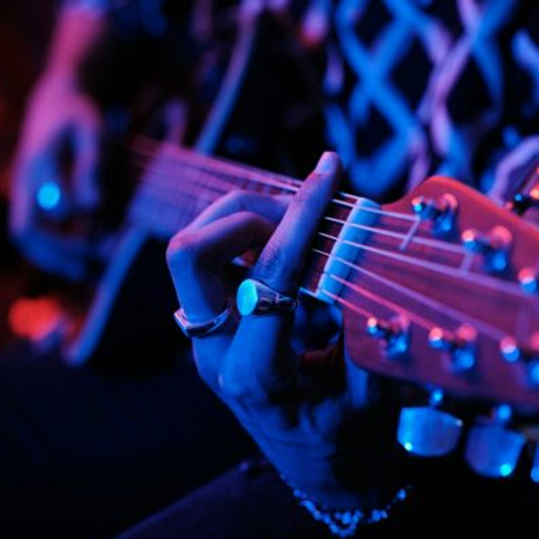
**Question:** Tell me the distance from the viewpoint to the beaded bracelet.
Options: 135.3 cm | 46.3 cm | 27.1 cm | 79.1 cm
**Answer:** 46.3 cm

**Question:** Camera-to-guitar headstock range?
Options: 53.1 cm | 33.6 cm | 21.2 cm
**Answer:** 33.6 cm

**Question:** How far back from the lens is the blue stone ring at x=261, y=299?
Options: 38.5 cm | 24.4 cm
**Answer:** 38.5 cm

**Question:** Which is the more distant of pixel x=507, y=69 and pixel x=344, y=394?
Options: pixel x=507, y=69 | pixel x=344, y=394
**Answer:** pixel x=507, y=69

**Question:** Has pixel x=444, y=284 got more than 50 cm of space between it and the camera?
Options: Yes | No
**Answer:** No

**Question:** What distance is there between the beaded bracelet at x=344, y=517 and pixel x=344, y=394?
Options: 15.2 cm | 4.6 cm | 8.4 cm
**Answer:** 8.4 cm

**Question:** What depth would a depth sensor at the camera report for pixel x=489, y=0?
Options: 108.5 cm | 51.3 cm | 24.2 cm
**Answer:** 51.3 cm

